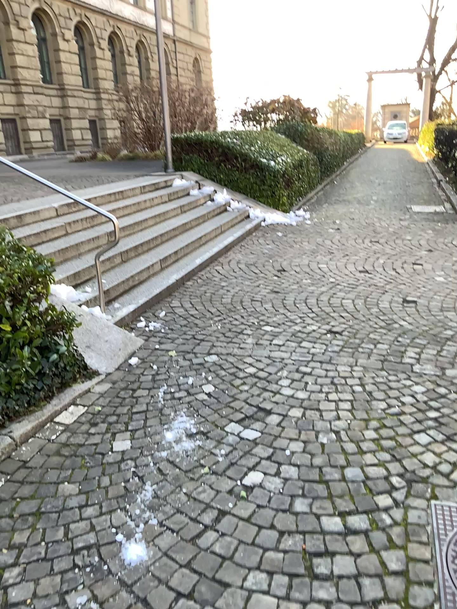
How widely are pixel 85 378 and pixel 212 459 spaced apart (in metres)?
1.34

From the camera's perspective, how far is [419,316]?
452 centimetres

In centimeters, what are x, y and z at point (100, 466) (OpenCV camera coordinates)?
(-67, 88, 264)

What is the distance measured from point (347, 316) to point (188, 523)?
9.23 feet

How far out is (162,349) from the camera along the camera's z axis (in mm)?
4074

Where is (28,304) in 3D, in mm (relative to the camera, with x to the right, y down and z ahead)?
(-1236, 42, 3129)

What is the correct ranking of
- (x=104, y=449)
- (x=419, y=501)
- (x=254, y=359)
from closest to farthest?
(x=419, y=501)
(x=104, y=449)
(x=254, y=359)

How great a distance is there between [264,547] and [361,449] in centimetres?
85

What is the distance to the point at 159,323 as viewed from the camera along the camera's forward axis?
4.58m

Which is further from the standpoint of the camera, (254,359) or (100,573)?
(254,359)

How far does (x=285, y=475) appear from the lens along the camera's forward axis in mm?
2475

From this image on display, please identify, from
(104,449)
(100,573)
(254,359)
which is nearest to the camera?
(100,573)

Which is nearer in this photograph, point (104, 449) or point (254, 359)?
point (104, 449)

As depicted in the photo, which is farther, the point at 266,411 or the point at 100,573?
the point at 266,411

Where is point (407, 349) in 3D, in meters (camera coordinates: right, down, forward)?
(1.38, 0.40, 3.86)

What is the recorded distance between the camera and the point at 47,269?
3.32 m

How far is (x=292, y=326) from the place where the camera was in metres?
4.41

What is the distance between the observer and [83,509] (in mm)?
2326

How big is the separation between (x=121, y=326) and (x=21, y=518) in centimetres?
236

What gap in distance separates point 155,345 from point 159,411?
42.8 inches

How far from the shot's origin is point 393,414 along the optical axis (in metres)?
2.98

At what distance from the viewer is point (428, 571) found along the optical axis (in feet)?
6.28

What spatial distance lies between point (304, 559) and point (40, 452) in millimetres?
1560
